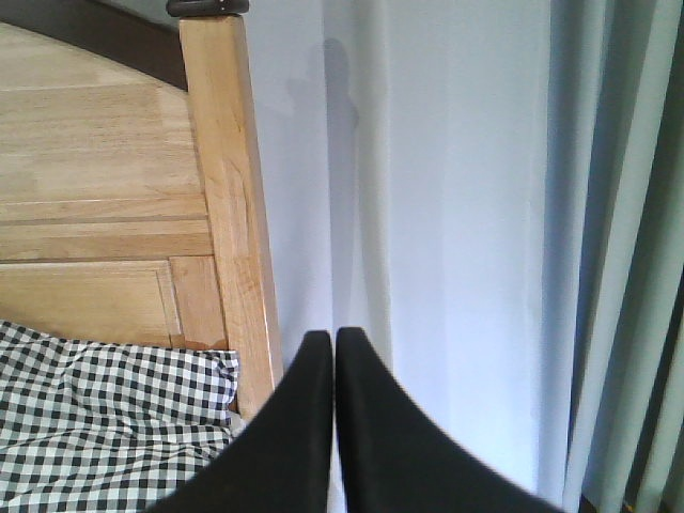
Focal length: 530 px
Input: How far away does the spot at (559,49) sit from the point where this was shot? Answer in millimetres. Roughly is fine.
Output: 722
Input: Which is nearer in depth, the spot at (558,244) or the spot at (120,385)?
Output: spot at (120,385)
Input: Quick one: how much further out is the spot at (350,130) than the spot at (425,453)? Answer in millimetres. Roughly is fine.
Output: 675
Input: please estimate depth for the spot at (151,290)
Answer in millimetres. Roughly is fine.
Output: 714
Input: What's the range from the camera to the spot at (340,226)? Answer in millimetres. Roughly is fine.
Output: 797
Input: What's the spatial distance between the spot at (120,385) and the spot at (350,130)? Answer in millimetres. Roughly is fine.
Output: 458
